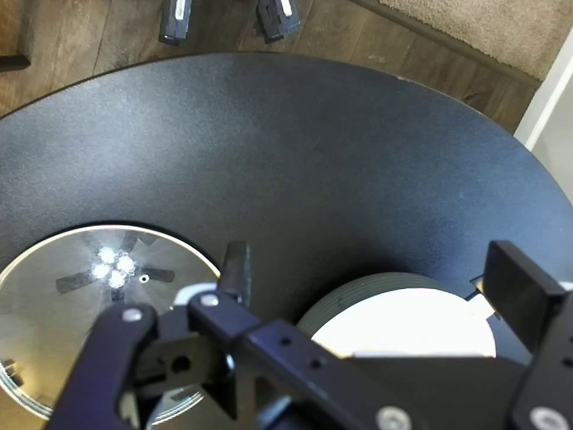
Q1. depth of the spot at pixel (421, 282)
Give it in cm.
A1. 49

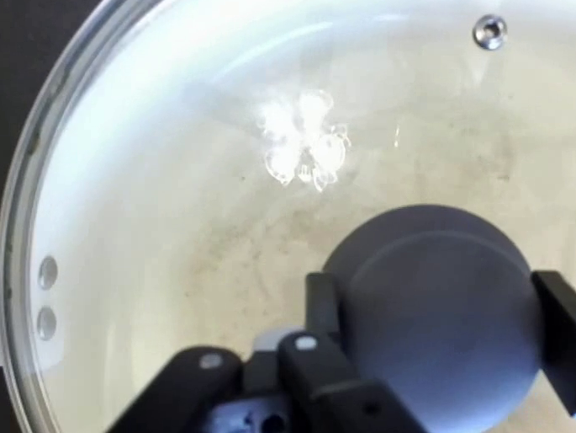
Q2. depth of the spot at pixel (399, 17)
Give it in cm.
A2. 20

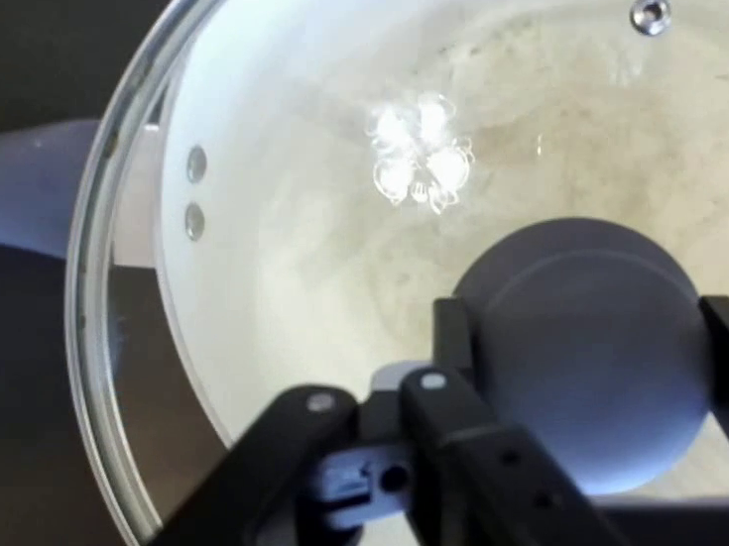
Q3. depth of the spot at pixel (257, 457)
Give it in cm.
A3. 11

